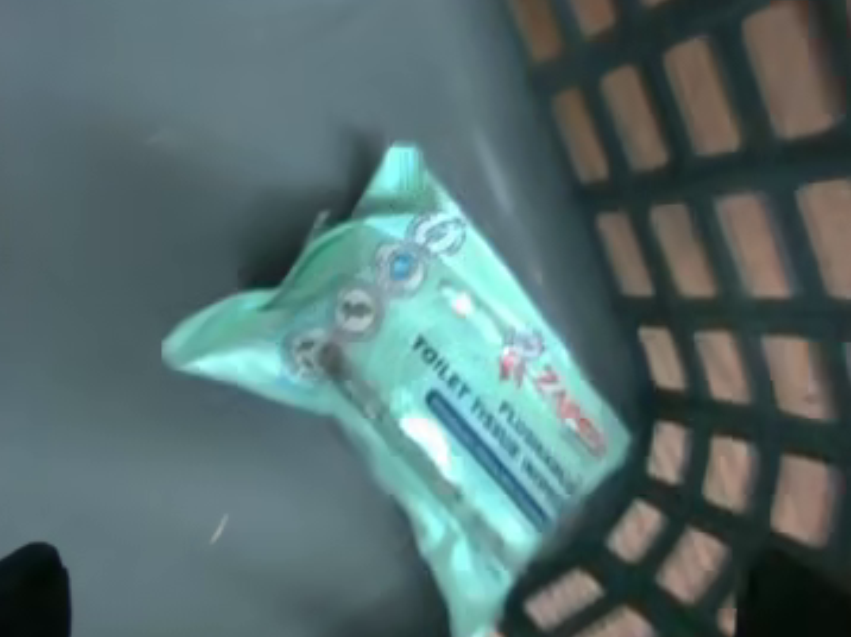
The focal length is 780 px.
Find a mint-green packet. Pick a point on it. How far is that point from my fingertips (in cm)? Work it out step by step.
Where the fingertips would meet: pixel (385, 589), depth ≈ 9.5 cm
Mint-green packet: pixel (402, 371), depth ≈ 18.3 cm
Forward = object depth − fingertip depth = 18.3 − 9.5 = 8.8 cm
Right of the fingertips ≈ 0.3 cm
Down from the fingertips ≈ -2.1 cm
Total distance = √(forward² + right² + down²) = √(8.8² + 0.3² + (-2.1)²) = 9.1 cm
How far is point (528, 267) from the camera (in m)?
0.230
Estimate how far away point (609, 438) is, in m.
0.207
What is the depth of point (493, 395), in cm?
18.9
